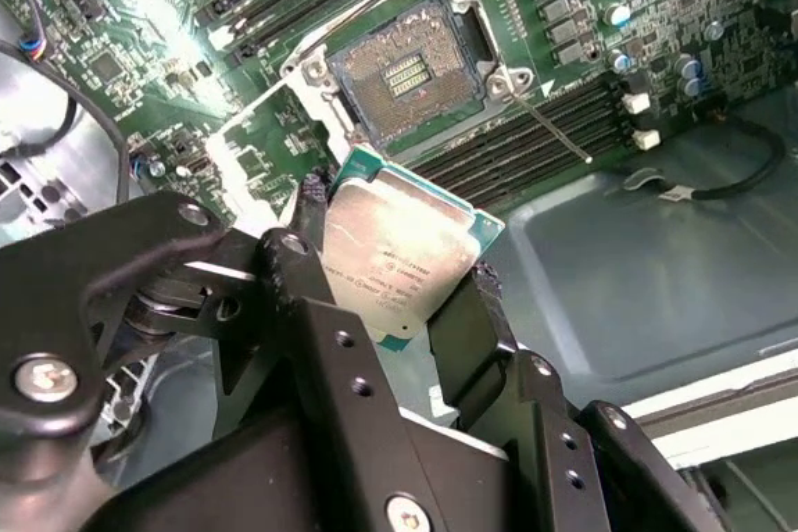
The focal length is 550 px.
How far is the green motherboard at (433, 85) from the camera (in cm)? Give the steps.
Real size ≈ 33.3 cm
Edges: (78, 85), (779, 85)
Apparent size = 779 − 78 = 701 px
Distance from the camera = focal length × real size / apparent size = 550 × 33.3 / 701 = 26.1 cm
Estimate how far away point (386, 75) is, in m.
0.254
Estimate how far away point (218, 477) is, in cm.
6.4
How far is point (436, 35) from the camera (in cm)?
24.3
